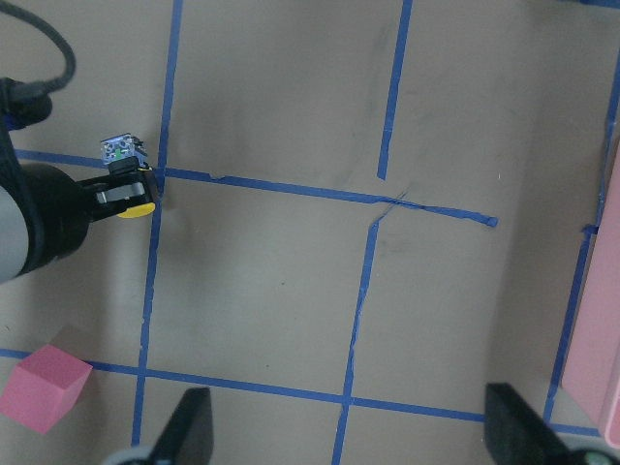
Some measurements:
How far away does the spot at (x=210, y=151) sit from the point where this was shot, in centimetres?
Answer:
49.6 cm
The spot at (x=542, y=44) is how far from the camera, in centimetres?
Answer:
47.8 cm
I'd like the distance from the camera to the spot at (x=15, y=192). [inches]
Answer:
11.9 in
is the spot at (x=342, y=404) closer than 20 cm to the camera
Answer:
no
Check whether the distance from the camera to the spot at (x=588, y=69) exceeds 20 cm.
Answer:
yes
